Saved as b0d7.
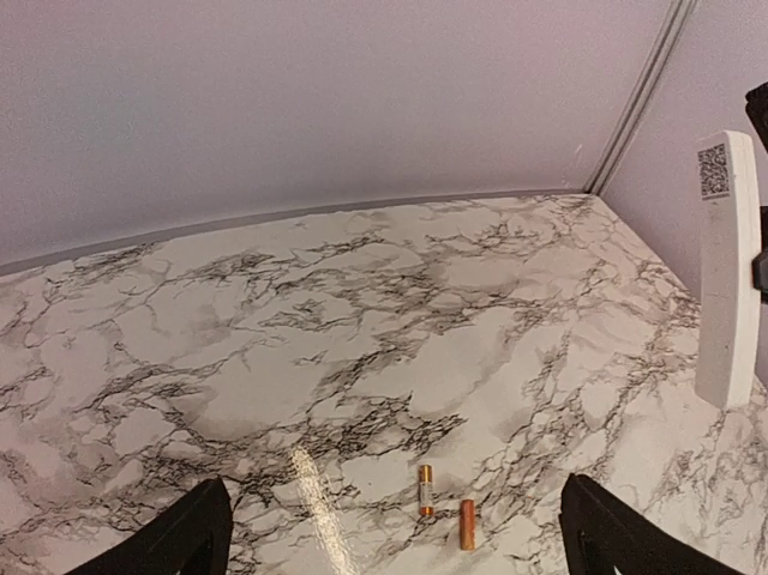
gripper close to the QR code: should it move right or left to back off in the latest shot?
Left.
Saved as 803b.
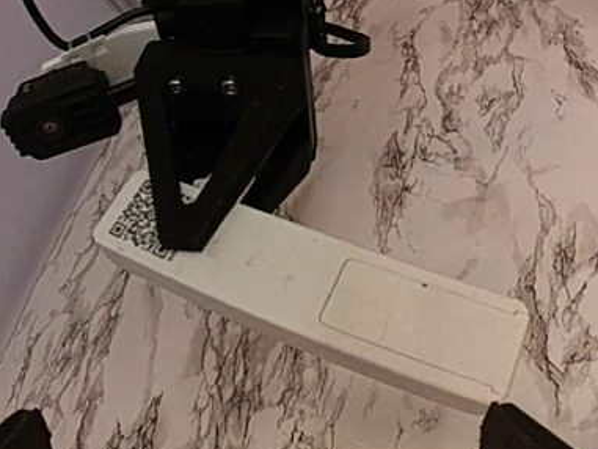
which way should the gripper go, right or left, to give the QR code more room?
Right.
